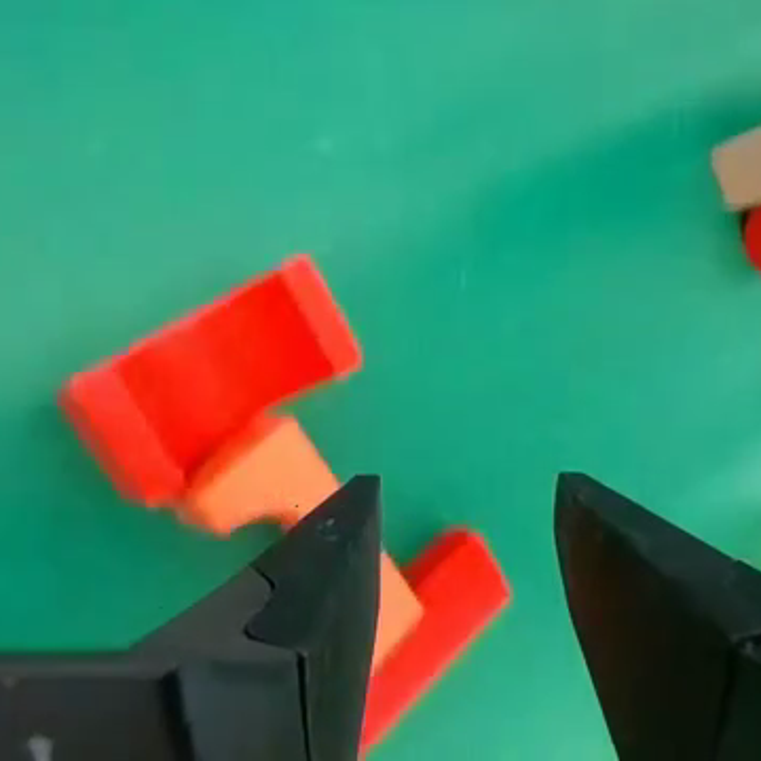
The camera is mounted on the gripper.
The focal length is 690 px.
**Which of the red U-shaped block @ (208,364) or the small red block @ (453,603) does not have the other one to its left, from the camera's view?**
the red U-shaped block

**Suppose the robot wants the red U-shaped block @ (208,364) to leave its view as fast as possible. Should it rotate the camera left or right?**
right

**Printed on a clear overhead transparency and flipped over, which side of the orange-pink block @ (252,474) would the small red block @ (453,603) show up on, right or left?**
left

**Sweeping upward from the bottom border of the picture, would the red U-shaped block @ (208,364) be reached before the small red block @ (453,603)?**
no

